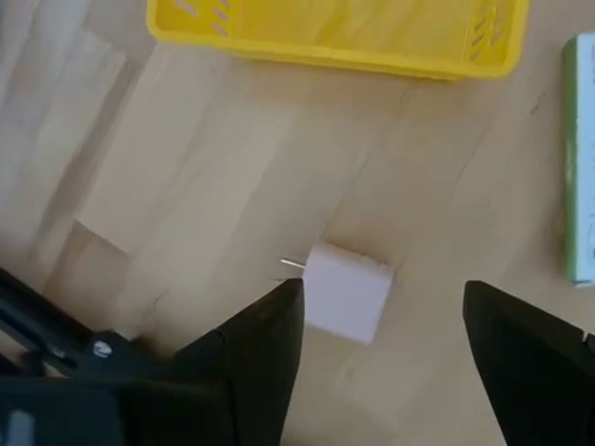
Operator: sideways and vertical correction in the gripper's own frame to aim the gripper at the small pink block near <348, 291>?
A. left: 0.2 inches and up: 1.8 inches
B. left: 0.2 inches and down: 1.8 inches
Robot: B. left: 0.2 inches and down: 1.8 inches
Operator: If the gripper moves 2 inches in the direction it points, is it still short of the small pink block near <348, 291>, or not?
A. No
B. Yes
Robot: B. Yes
